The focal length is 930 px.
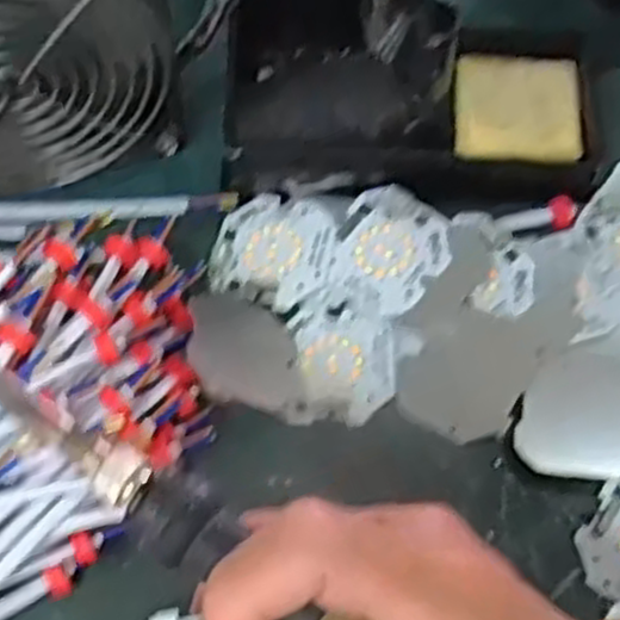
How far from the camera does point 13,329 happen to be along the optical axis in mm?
309

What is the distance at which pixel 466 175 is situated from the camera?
391mm

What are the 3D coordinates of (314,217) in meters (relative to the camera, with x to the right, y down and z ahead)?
(0.001, -0.037, 0.379)

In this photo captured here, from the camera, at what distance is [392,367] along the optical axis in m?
0.354

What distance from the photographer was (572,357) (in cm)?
35.8

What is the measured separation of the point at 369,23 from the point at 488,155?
0.082 meters

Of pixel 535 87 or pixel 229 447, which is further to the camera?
pixel 535 87

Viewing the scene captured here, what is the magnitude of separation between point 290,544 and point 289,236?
0.200 meters

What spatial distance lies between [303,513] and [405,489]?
0.486 ft

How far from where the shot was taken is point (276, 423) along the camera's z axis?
0.347m

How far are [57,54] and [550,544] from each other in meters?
0.250

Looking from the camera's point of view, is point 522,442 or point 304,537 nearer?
point 304,537

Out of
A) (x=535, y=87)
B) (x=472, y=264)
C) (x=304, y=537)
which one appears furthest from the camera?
(x=535, y=87)

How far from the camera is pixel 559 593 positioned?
325 mm

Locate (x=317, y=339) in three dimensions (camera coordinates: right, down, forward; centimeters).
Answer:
(0.3, 1.2, 36.0)

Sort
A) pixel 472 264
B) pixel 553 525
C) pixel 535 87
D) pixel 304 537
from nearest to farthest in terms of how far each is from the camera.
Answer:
pixel 304 537, pixel 553 525, pixel 472 264, pixel 535 87

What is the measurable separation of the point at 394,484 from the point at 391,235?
0.323 feet

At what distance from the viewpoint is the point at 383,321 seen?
0.360 meters

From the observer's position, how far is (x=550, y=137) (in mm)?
391

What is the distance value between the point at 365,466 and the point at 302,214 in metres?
0.107

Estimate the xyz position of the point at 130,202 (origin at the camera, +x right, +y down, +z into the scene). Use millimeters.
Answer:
(-75, -44, 387)

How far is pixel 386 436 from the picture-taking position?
346 millimetres
